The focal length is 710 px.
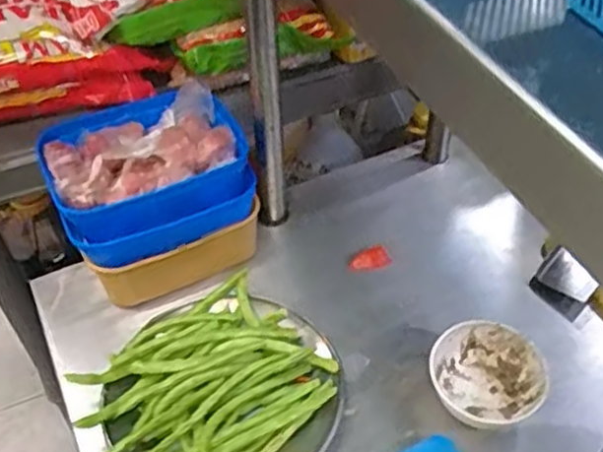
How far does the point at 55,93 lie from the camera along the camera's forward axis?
80.1 cm

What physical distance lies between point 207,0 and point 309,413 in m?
0.439

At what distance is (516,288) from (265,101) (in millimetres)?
348

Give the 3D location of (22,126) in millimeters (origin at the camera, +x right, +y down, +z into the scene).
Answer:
(-328, -117, 842)

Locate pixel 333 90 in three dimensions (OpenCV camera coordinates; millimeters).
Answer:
(42, -179, 935)

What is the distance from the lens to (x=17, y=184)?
0.815 meters

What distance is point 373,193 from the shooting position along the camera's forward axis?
0.888 meters

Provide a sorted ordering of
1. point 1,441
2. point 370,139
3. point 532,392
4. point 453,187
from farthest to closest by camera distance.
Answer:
point 1,441 > point 370,139 > point 453,187 > point 532,392

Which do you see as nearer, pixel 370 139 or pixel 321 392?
pixel 321 392

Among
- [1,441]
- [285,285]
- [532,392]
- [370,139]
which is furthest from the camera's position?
[1,441]

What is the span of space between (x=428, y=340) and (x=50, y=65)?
49.6 cm

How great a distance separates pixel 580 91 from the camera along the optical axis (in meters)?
0.296

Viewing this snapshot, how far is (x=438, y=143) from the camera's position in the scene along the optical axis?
2.988 feet

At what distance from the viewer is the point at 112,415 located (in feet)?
2.188

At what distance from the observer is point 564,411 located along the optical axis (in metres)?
0.691

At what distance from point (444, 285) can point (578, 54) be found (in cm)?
50.7

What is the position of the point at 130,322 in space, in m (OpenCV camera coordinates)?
(-0.183, 0.104, 0.769)

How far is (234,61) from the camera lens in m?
0.781

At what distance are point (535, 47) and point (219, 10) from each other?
0.509 meters

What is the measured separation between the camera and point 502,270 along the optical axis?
81.2 centimetres

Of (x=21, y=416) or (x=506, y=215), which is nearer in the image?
(x=506, y=215)

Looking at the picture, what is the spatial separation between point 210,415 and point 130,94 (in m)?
0.384

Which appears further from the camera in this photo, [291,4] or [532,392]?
[291,4]
